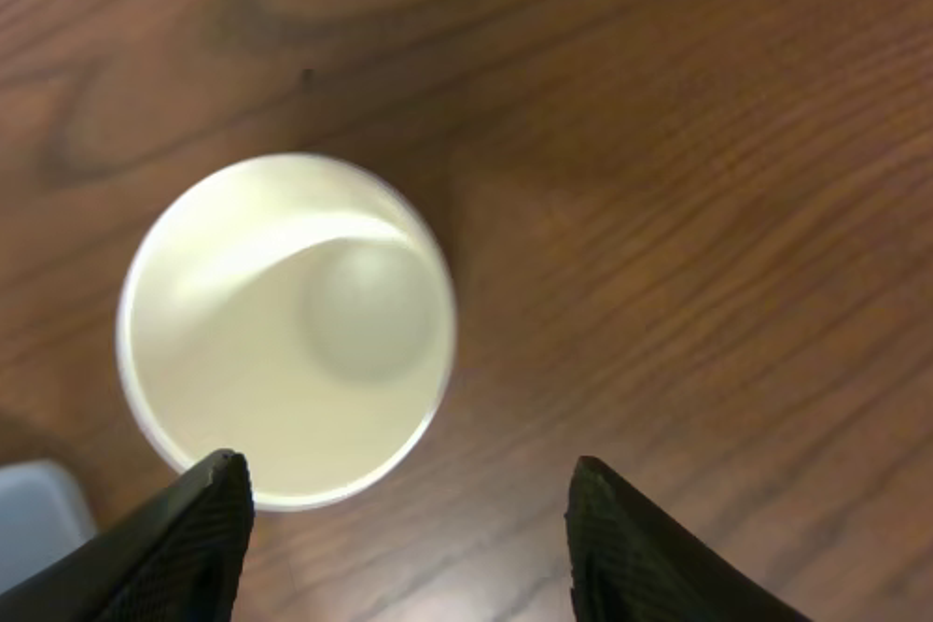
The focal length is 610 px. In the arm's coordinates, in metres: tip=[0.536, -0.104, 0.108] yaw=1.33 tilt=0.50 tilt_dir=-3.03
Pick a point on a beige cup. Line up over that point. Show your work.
Beige cup: pixel (288, 311)
Going straight down, the gripper lands at: (463, 399)
Offset right in the image ~ -0.057 m
Offset up in the image ~ 0.029 m
Image right, in the arm's axes = (cos(yaw), sin(yaw)) = (cos(1.33), sin(1.33)) = (0.238, 0.971)
Image up, in the arm's axes = (-sin(yaw), cos(yaw)) = (-0.971, 0.238)
Move = offset right * image right + offset up * image up = -0.057 * (0.238, 0.971) + 0.029 * (-0.971, 0.238) = (-0.042, -0.048) m
New position = tip + move = (0.536, -0.104) + (-0.042, -0.048) = (0.494, -0.152) m
Distance to move = sqrt((-0.042)**2 + (-0.048)**2) = 0.064 m
Lined up already (within 0.02 m)? 0.064 >= 0.02, so no
